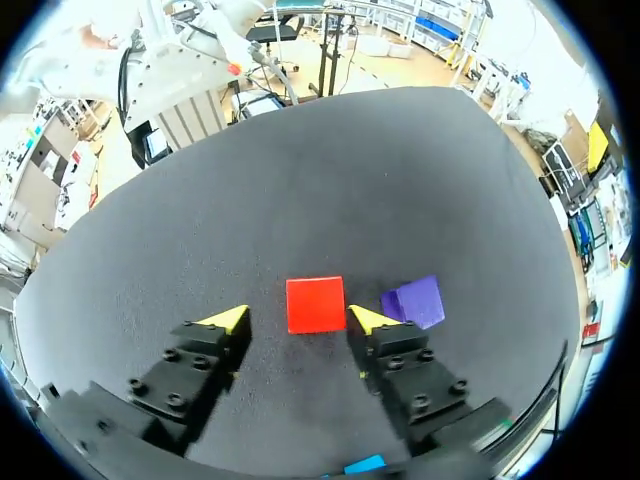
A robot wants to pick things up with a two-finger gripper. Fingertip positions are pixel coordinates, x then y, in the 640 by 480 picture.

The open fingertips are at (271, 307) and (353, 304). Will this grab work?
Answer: Yes

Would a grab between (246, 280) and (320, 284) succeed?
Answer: No

